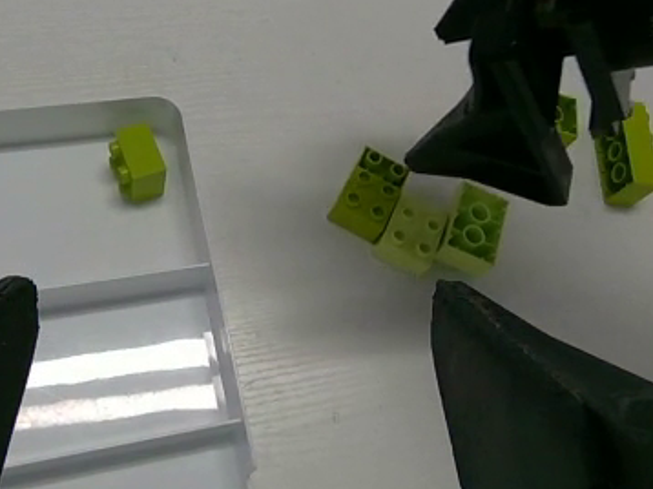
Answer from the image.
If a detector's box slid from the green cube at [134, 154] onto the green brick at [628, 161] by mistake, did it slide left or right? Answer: Right.
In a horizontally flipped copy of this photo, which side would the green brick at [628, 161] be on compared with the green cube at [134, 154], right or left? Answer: Left.
